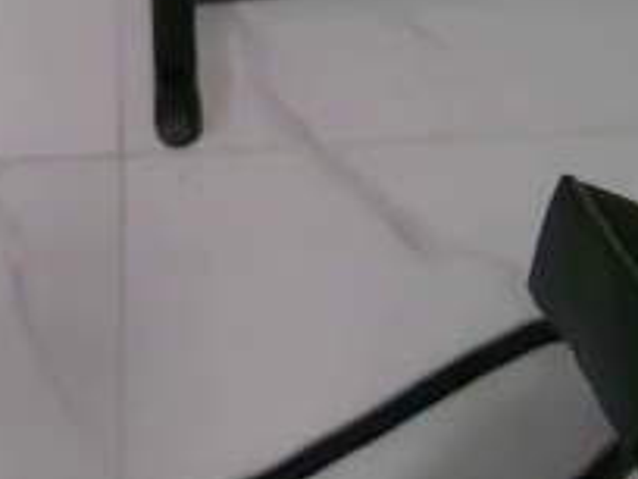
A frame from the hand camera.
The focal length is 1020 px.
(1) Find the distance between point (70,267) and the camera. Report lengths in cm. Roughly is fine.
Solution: Somewhere near 84 centimeters.
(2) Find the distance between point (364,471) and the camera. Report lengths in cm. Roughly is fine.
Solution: Somewhere near 81 centimeters.
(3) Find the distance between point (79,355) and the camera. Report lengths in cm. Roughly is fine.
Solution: Somewhere near 82 centimeters.
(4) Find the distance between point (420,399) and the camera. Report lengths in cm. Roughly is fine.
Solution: Somewhere near 83 centimeters.
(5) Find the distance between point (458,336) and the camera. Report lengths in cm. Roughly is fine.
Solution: Somewhere near 85 centimeters.
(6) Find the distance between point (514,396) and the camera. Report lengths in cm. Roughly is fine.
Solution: Somewhere near 84 centimeters.
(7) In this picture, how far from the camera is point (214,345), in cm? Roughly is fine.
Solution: 83 centimeters, roughly.
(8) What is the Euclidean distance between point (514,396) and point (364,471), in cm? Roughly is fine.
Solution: 13 centimeters
